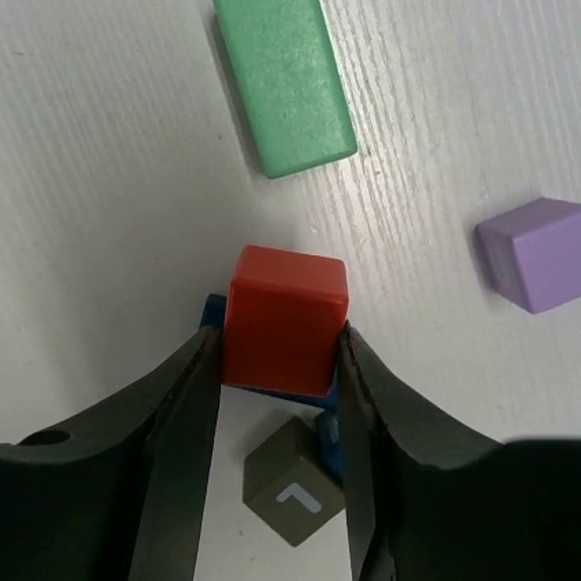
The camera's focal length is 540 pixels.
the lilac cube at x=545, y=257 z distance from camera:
7.0 in.
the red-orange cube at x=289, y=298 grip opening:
1.1 in.
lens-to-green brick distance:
6.1 in.
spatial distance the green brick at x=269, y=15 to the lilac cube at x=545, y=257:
4.6 in.
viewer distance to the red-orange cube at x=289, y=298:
5.3 in.
